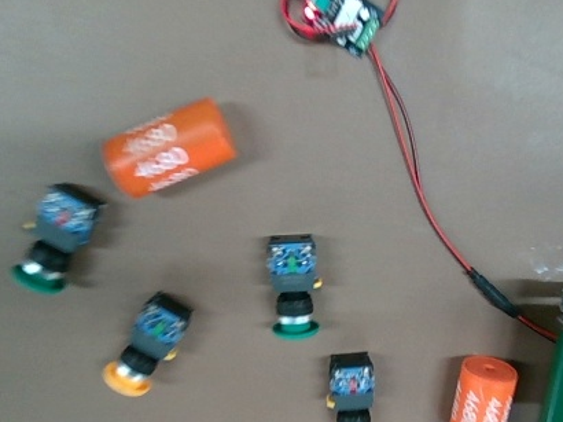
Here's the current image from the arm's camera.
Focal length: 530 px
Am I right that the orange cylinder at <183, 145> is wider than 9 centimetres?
no
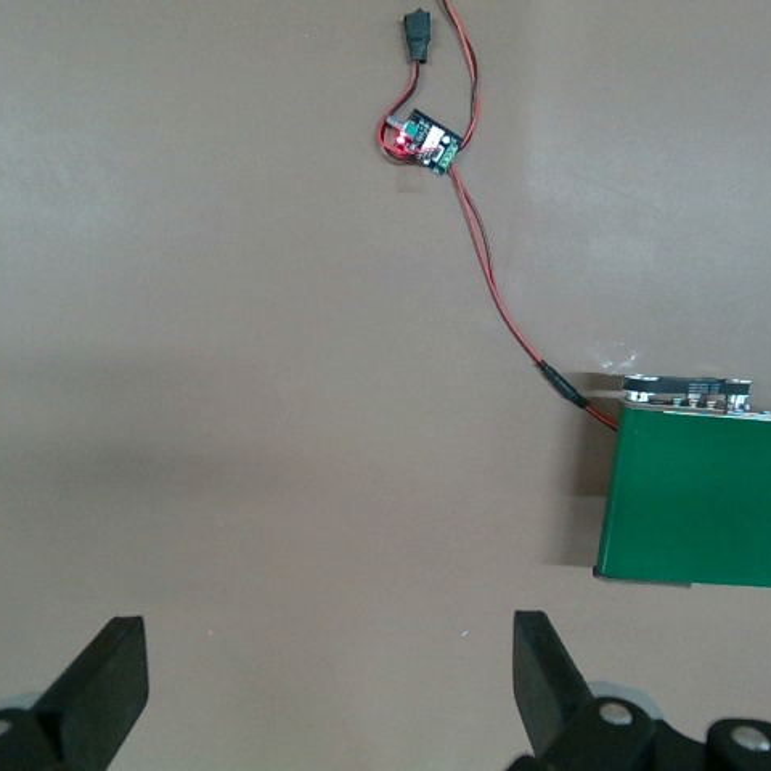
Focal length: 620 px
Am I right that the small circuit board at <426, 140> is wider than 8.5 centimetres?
no
